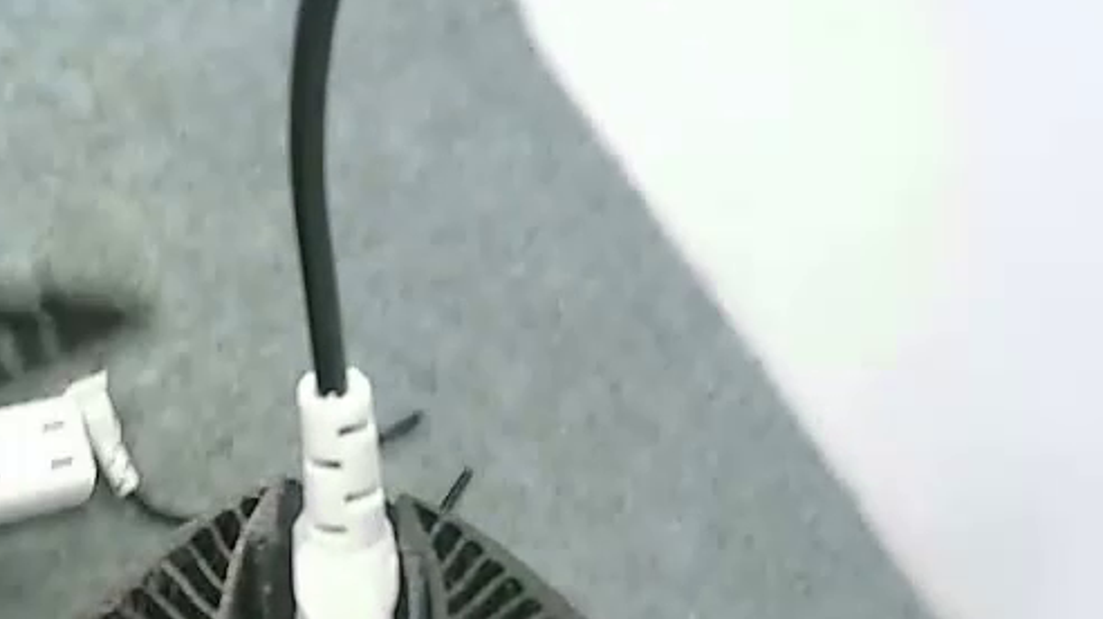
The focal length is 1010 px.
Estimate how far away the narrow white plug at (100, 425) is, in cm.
33.4
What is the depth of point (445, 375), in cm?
41.8
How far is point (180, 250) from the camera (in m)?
0.387
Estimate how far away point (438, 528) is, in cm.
11.7
